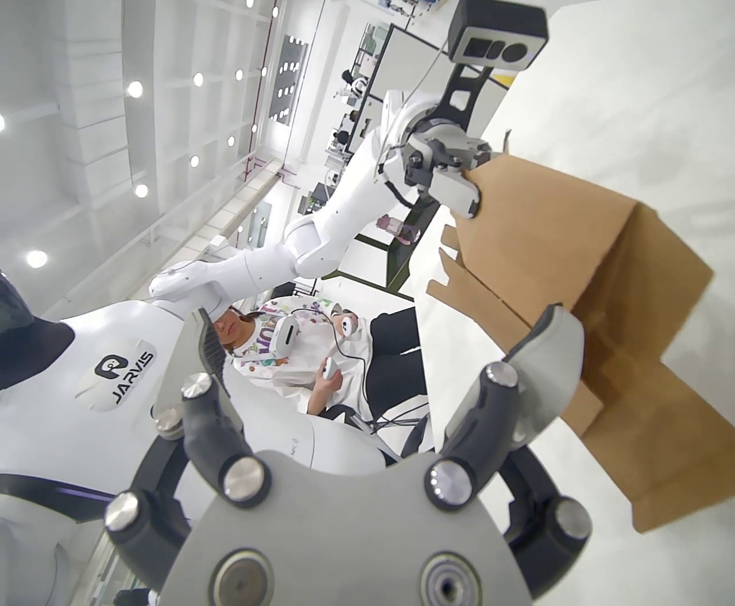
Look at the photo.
(1) depth from camera for the spot at pixel column 71, row 375
Report lengths in meters. Tell me briefly.
Solution: Somewhere near 0.30 m.
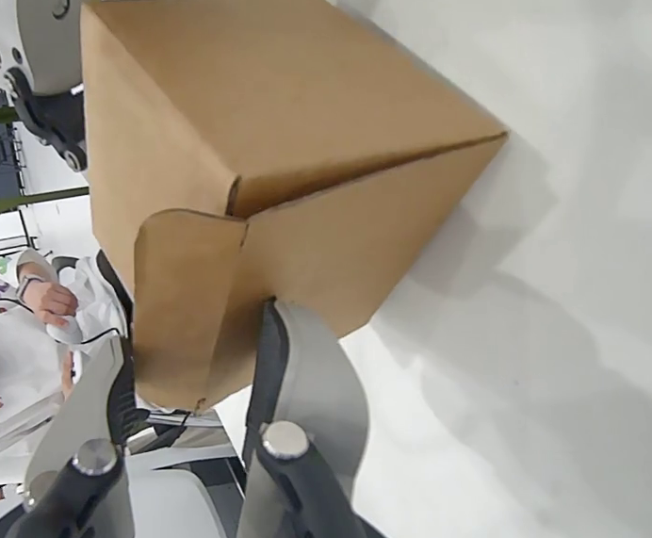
(2) depth from camera for the spot at pixel column 470, row 88
Report lengths in meters. Tell me briefly.
Solution: Somewhere near 0.13 m.
